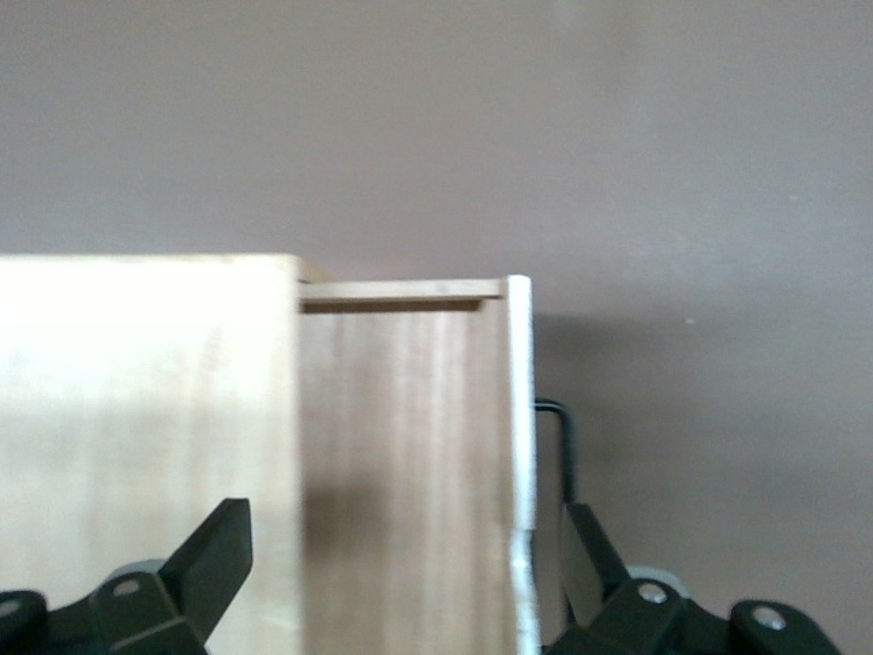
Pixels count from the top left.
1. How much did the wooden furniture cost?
I can't tell its price from the photo.
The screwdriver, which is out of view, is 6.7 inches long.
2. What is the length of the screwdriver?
6.7 inches.
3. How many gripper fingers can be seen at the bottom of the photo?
Two.
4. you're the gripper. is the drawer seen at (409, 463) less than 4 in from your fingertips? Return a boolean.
false
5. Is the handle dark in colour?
Yes, it is.
